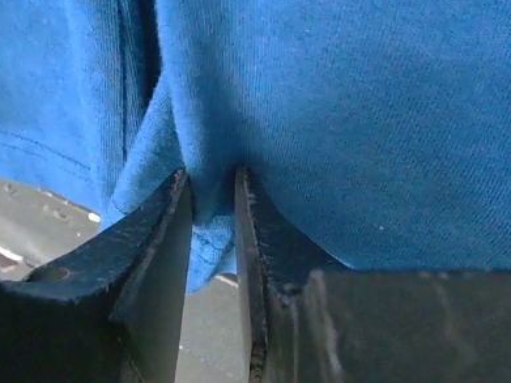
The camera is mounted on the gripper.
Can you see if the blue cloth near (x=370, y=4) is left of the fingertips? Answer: No.
